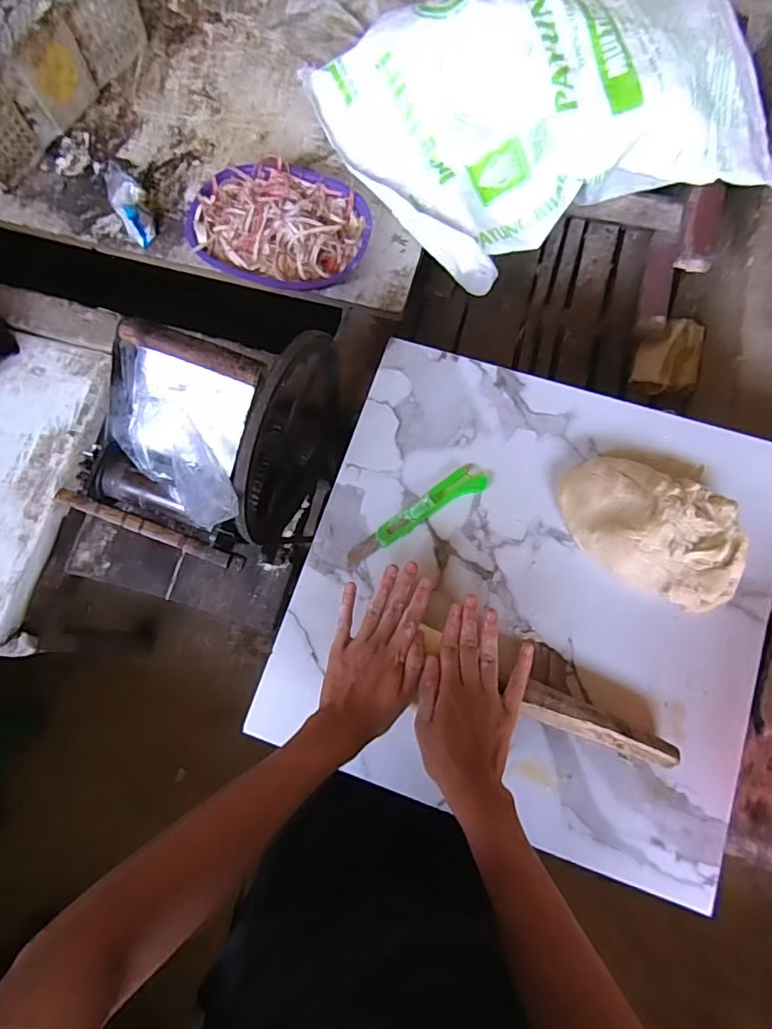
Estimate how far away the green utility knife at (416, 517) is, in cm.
61.2
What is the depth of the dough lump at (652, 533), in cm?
57.6
